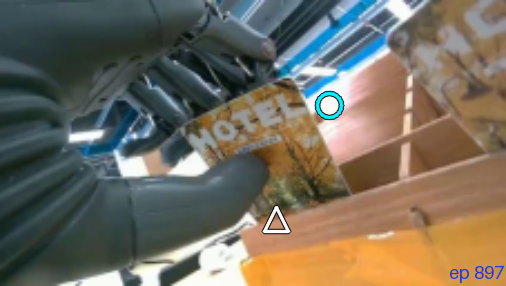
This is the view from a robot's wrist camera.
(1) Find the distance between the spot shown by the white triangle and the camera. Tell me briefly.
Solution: 128 millimeters, roughly.
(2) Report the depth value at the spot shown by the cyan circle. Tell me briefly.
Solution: About 239 millimeters from the camera.
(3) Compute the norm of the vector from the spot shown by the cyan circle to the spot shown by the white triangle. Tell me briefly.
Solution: 145 millimeters
